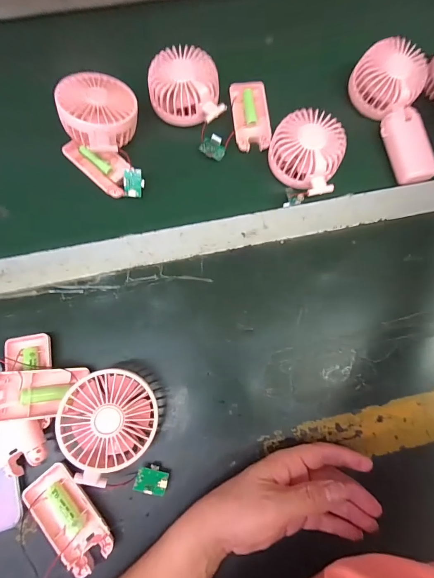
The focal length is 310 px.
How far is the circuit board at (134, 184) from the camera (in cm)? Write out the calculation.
Edge pixels: (133, 168), (133, 198)
Real size ≈ 3.6 cm
Apparent size = 198 - 168 = 30 px
Distance = focal length · real size / apparent size = 310 · 3.6 / 30 = 37.2 cm
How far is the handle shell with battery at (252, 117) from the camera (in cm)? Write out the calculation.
Edge pixels: (251, 81), (261, 151)
Real size ≈ 9.3 cm
Apparent size = √((261 - 251)² + (151 - 81)²) = 71 px
Distance = focal length · real size / apparent size = 310 · 9.3 / 71 = 40.6 cm
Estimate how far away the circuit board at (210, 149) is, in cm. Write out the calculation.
Edge pixels: (201, 141), (224, 156)
Real size ≈ 3.4 cm
Apparent size = √((224 - 201)² + (156 - 141)²) = 27 px
Distance = focal length · real size / apparent size = 310 · 3.4 / 27 = 39.0 cm
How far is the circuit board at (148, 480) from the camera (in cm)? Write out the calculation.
Edge pixels: (135, 476), (167, 485)
Real size ≈ 3.3 cm
Apparent size = √((167 - 135)² + (485 - 476)²) = 33 px
Distance = focal length · real size / apparent size = 310 · 3.3 / 33 = 31.0 cm
